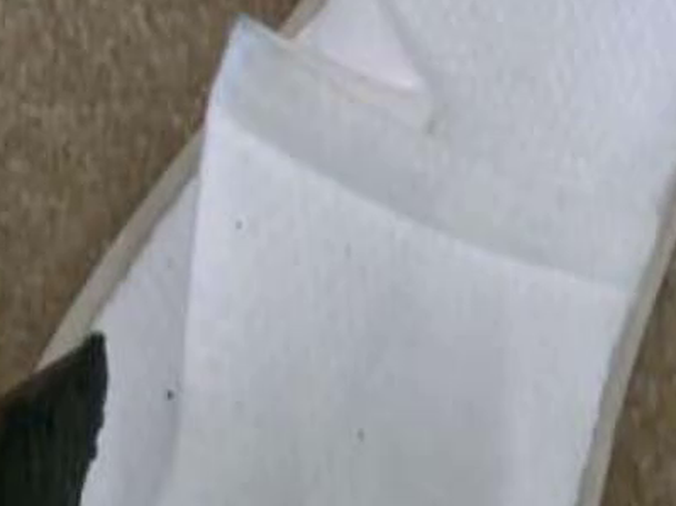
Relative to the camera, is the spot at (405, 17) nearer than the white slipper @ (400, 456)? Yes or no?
no

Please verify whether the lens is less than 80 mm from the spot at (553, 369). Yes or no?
no

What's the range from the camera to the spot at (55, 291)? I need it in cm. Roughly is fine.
17 cm

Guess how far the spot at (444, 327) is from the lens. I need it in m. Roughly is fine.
0.17 m

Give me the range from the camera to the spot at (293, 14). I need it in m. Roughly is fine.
0.19 m

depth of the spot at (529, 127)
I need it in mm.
182 mm

